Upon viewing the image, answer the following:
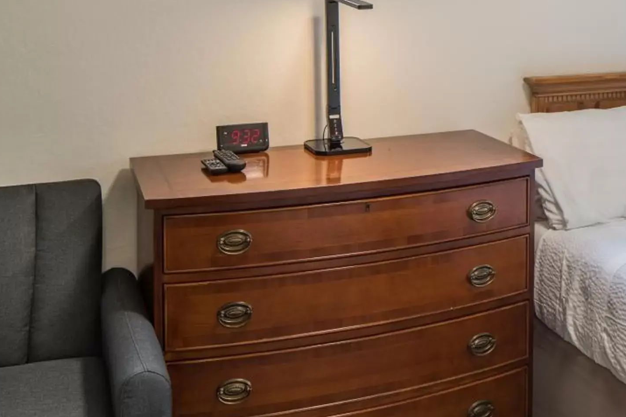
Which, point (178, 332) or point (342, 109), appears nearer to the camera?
point (178, 332)

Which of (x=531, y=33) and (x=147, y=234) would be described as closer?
(x=147, y=234)

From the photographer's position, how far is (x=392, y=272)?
2.41 meters

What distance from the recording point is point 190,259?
7.38 feet

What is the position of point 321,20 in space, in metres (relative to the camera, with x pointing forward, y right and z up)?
(2.82, 0.03, 0.56)

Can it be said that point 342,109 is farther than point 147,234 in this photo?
Yes

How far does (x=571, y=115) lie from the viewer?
291 cm

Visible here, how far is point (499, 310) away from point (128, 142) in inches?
43.9

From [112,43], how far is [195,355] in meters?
0.91

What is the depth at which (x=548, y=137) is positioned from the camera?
2.82 m

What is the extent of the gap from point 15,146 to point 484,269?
128 centimetres

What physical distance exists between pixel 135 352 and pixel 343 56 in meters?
1.16

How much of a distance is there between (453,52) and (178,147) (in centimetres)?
89

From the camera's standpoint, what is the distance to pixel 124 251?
2772 mm

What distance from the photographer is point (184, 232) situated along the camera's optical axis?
2.23 m

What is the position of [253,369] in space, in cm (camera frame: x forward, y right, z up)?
(234, -13, -38)

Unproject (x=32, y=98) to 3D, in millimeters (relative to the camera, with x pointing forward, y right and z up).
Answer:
(2632, -732, 295)

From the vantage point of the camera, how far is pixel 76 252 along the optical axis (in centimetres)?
254

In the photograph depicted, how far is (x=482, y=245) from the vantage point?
2.51m

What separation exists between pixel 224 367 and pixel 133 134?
29.8 inches

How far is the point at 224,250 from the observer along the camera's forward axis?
89.2 inches
